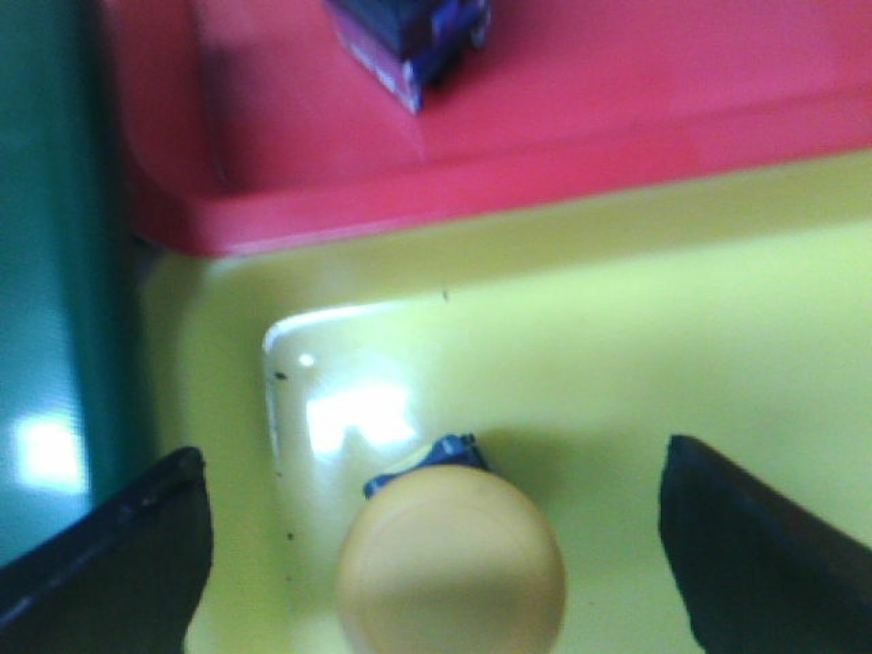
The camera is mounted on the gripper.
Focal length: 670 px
How much do the fingers need to go left or right to get in line with the yellow tray at <577, 333>? Right by 4 cm
So if I just push forward from here, do I pass within 5 cm of the red tray at <267, 143>? (Y/N) N
What tool-frame translation puts the tip on the yellow button? Right by 0 cm, down by 0 cm and back by 1 cm
Along the approach direction, how far is the red tray at <267, 143> past the fingertips? 10 cm
Is the yellow tray at <577, 333> beyond where the jaws end up after a 20 cm advance along their pointing direction? (Y/N) N
